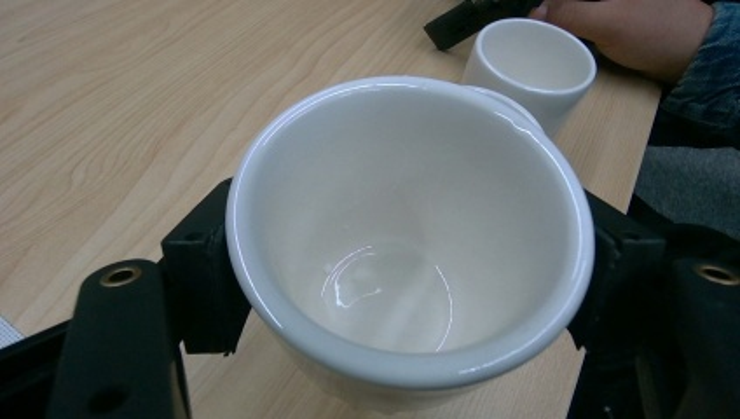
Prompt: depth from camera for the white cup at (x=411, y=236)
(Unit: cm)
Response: 12.1 cm or so.

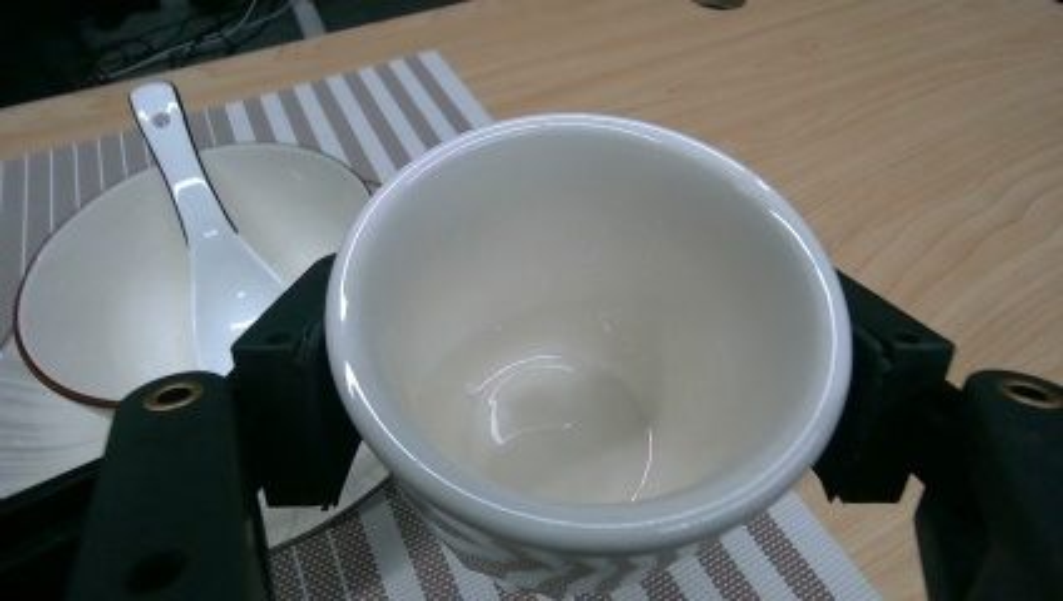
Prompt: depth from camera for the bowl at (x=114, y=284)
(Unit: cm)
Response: 19.7 cm or so.

